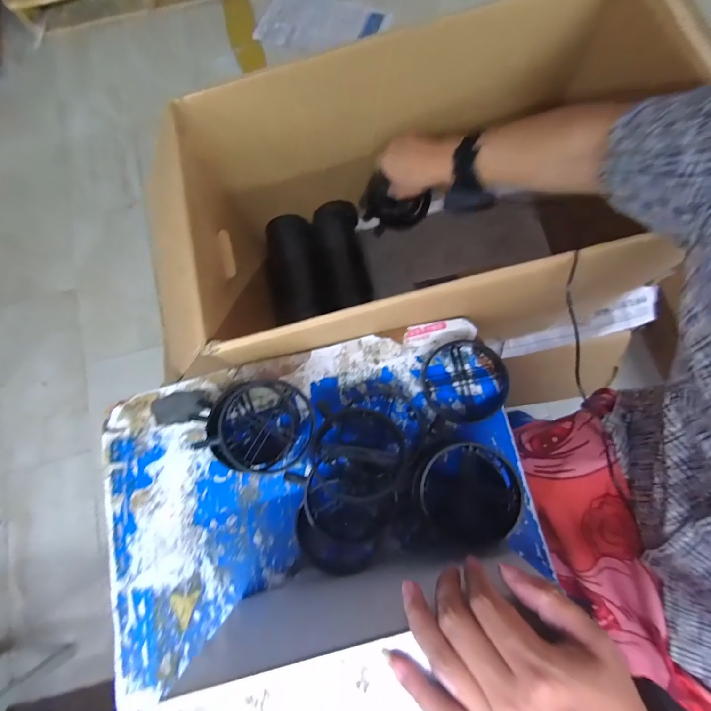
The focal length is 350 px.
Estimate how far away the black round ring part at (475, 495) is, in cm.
37.6
